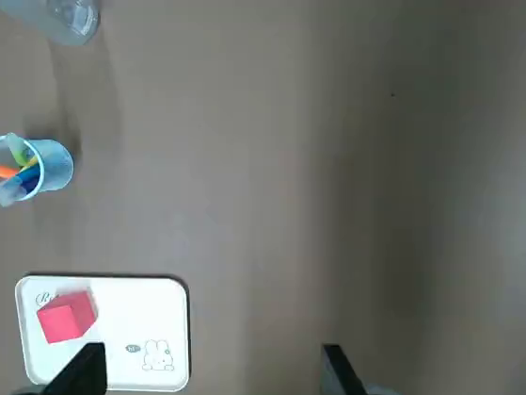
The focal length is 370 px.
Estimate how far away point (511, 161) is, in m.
0.566
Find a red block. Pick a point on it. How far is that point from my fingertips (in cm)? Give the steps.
Where the fingertips would meet: pixel (215, 350), depth ≈ 15.6 cm
Red block: pixel (69, 315), depth ≈ 58.9 cm
Forward = object depth - fingertip depth = 58.9 - 15.6 = 43.3 cm
Right of the fingertips ≈ -26.0 cm
Down from the fingertips ≈ 8.5 cm
Distance = √(forward² + right² + down²) = √(43.3² + (-26.0)² + 8.5²) = 51.2 cm
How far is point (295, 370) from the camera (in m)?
0.663
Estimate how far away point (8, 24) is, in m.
0.553
